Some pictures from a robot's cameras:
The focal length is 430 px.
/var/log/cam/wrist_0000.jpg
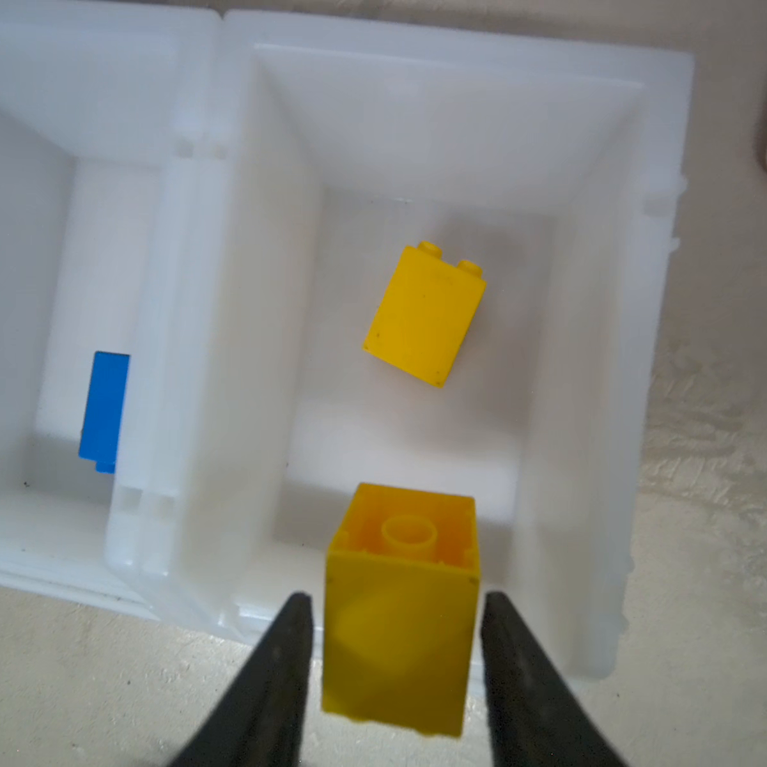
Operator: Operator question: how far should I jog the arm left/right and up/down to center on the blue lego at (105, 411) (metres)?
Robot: 0.11 meters to the left and 0.00 meters up
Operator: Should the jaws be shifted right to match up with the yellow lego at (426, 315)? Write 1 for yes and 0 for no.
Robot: 1
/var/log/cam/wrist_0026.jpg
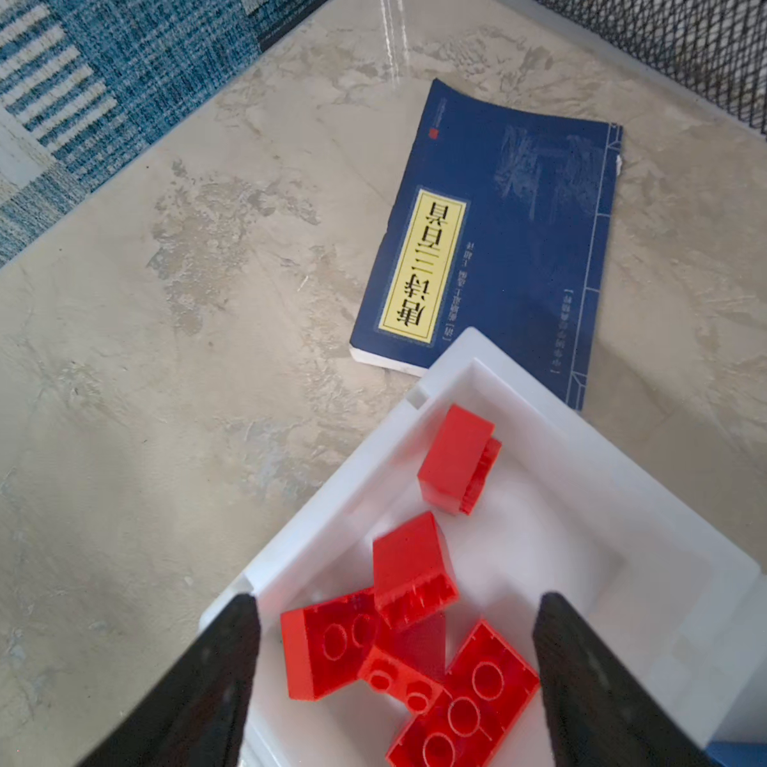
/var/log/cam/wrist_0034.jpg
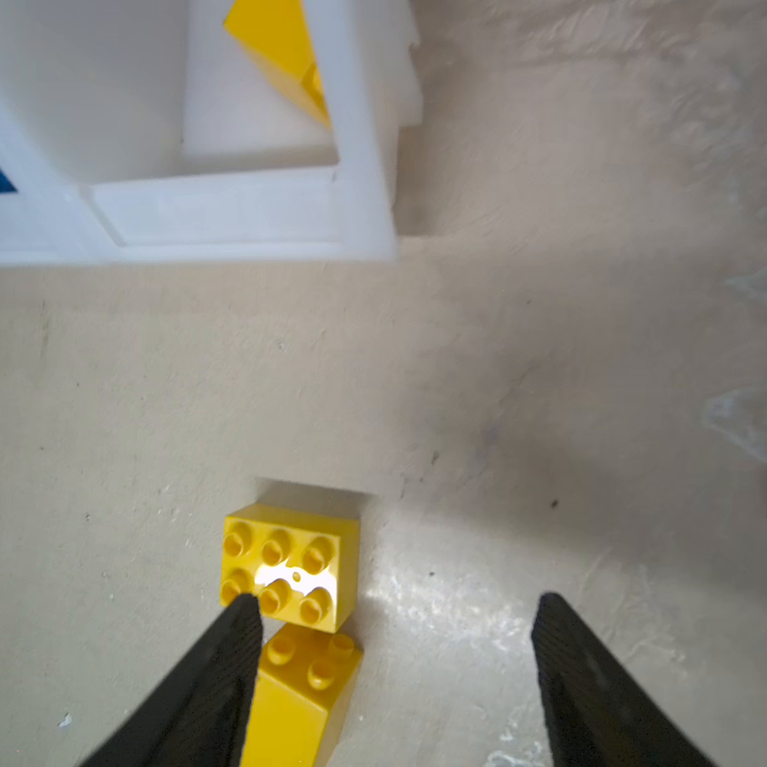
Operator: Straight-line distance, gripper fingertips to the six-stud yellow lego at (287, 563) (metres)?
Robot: 0.07 meters
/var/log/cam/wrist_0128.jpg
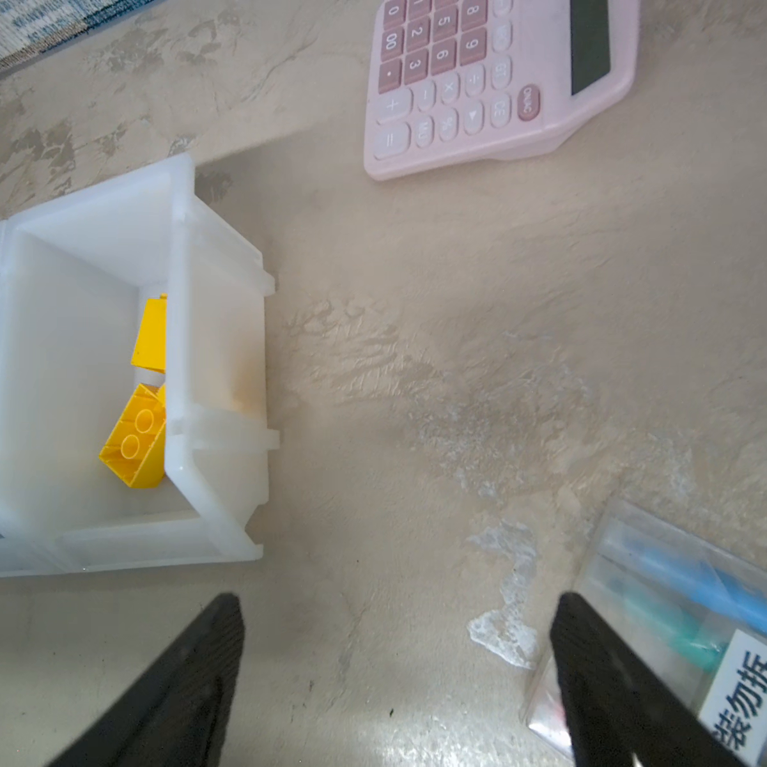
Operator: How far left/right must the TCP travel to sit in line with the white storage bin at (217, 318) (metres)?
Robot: 0.09 meters to the left
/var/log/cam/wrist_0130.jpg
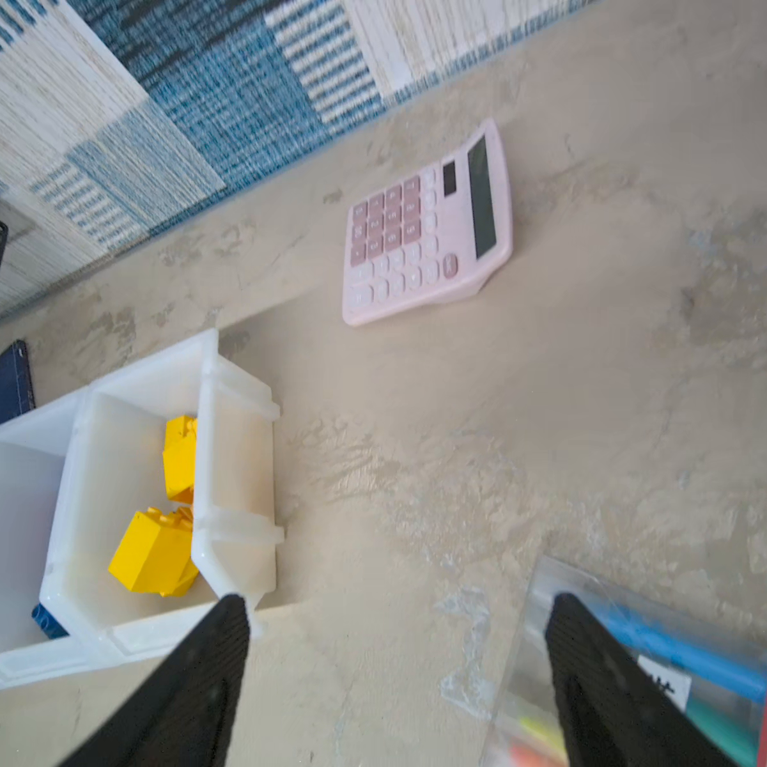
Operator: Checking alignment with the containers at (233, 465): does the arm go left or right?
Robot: left
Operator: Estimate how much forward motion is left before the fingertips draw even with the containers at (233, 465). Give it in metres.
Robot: 0.17 meters
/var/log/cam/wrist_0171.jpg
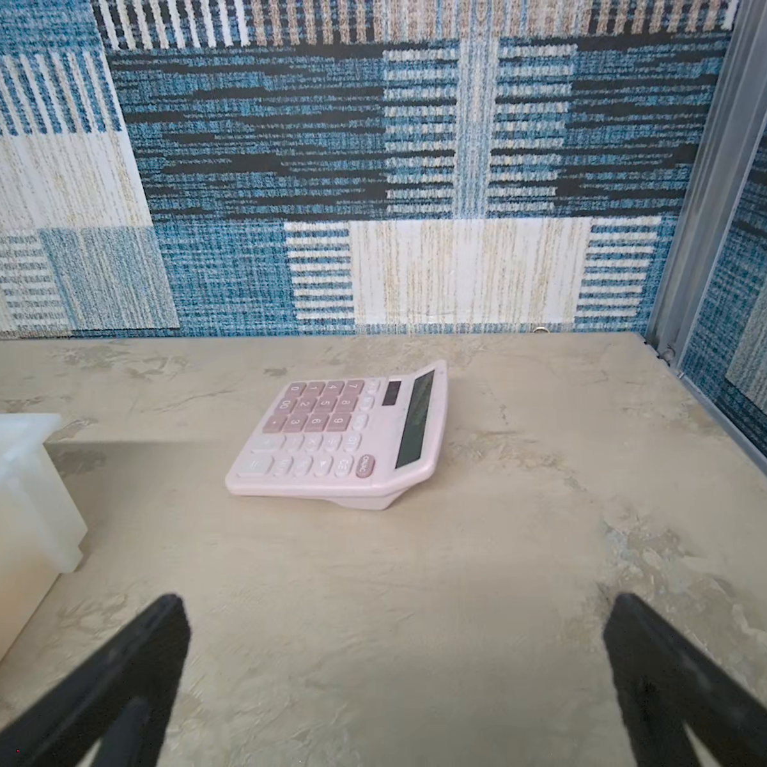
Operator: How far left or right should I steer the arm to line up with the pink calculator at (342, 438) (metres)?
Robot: 0.03 meters to the left
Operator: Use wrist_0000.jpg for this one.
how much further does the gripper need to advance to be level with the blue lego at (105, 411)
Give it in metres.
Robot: 0.08 meters
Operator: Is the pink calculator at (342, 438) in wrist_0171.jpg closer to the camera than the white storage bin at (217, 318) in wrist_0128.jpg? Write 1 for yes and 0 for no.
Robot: 0
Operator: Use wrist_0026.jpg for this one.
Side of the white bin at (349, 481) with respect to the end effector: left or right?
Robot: left
